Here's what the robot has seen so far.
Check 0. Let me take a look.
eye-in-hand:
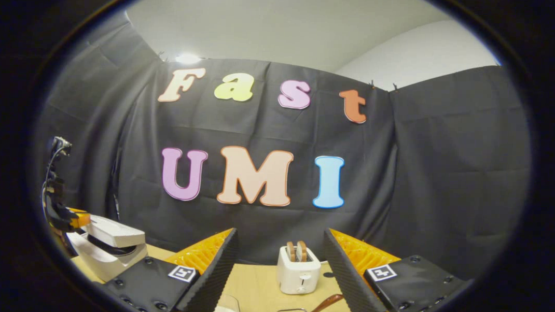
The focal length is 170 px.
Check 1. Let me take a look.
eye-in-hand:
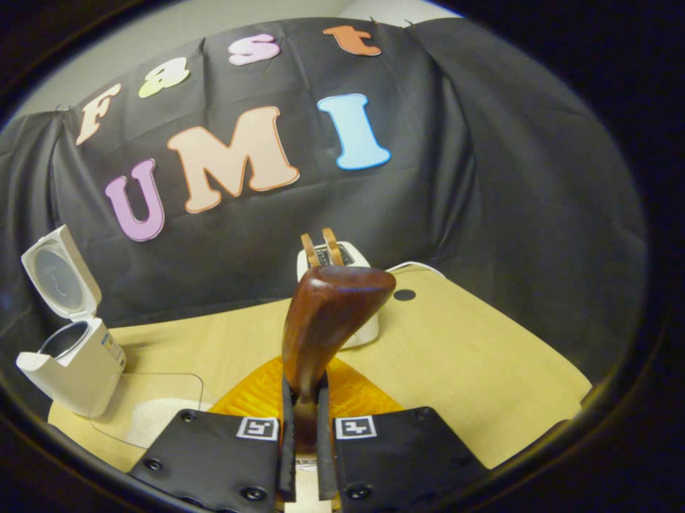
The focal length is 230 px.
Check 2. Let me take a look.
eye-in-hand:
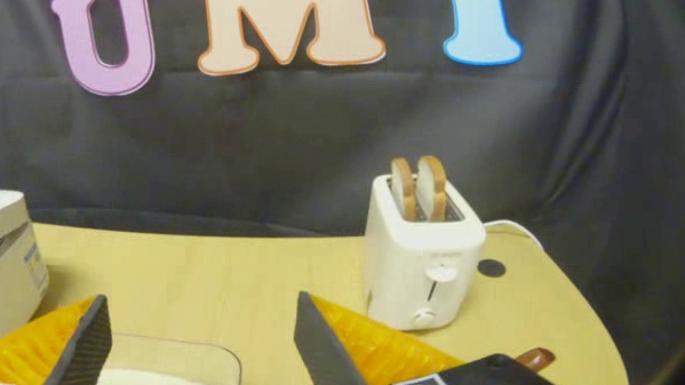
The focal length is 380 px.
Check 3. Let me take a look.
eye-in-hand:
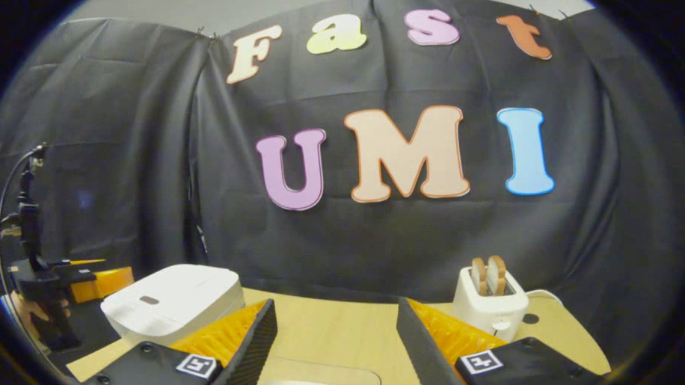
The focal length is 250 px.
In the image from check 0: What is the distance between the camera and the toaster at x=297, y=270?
403 millimetres
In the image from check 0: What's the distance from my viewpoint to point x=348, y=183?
854 millimetres
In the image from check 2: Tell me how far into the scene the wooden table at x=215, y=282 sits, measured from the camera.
551 millimetres
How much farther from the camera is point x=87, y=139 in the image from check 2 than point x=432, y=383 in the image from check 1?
396 millimetres
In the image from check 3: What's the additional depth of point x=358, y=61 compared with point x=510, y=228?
125 millimetres
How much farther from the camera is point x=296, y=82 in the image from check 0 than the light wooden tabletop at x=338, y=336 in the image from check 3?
535 millimetres
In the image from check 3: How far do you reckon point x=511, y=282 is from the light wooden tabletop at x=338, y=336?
435 millimetres
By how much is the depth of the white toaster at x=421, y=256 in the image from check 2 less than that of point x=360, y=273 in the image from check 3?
356 millimetres
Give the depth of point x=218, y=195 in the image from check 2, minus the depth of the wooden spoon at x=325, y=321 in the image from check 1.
702 millimetres
